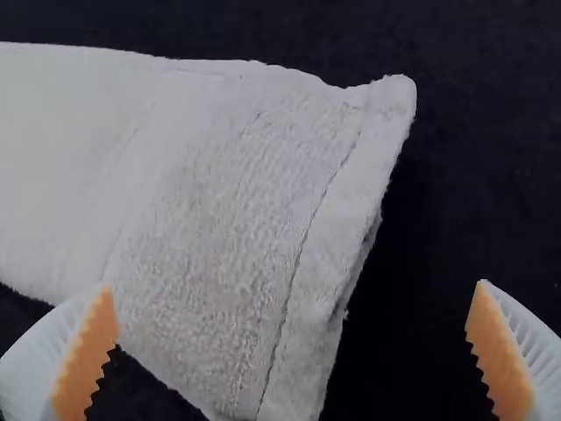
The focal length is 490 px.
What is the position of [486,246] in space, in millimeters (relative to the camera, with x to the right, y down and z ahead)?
(60, 7, 134)

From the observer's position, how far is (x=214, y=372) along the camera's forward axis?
0.122 metres

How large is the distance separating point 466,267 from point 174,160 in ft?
0.318

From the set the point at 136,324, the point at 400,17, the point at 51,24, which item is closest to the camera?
the point at 136,324

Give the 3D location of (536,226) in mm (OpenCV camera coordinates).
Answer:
(77, 2, 130)

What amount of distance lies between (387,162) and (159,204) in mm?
71

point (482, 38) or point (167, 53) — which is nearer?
point (482, 38)

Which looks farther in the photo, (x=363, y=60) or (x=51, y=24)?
(x=51, y=24)

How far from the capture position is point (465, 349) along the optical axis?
0.420 ft

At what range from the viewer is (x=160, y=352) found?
0.129 metres

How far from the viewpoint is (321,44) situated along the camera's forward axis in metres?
0.172

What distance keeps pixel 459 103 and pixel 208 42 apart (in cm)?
10.5

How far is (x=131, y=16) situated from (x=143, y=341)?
0.162 meters

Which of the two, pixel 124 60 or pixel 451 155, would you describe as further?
pixel 124 60

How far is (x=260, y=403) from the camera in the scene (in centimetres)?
11.5

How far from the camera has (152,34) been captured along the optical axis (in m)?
0.200

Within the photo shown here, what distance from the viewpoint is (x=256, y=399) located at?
4.55 inches

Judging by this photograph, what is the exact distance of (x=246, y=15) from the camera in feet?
0.614

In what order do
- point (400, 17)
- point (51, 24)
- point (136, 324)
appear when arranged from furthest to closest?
point (51, 24)
point (400, 17)
point (136, 324)

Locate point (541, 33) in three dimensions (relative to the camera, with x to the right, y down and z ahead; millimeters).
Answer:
(99, -73, 149)

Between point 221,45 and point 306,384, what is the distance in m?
0.138

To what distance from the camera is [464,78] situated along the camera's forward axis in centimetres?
15.2

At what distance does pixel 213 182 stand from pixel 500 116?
9.7cm
